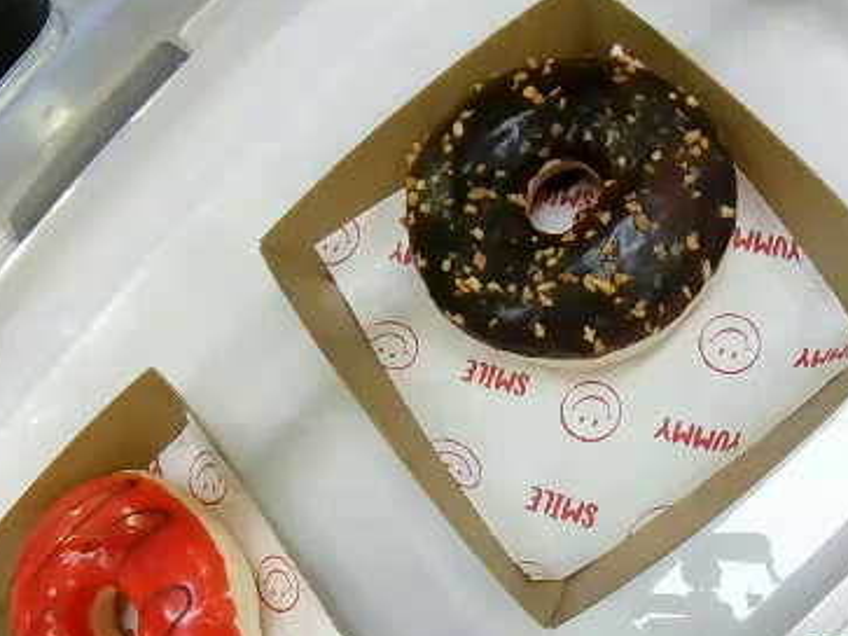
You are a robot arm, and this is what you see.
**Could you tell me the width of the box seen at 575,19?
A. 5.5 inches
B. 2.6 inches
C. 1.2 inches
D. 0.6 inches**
A.

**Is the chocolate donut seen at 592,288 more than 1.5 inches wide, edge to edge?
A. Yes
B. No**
A.

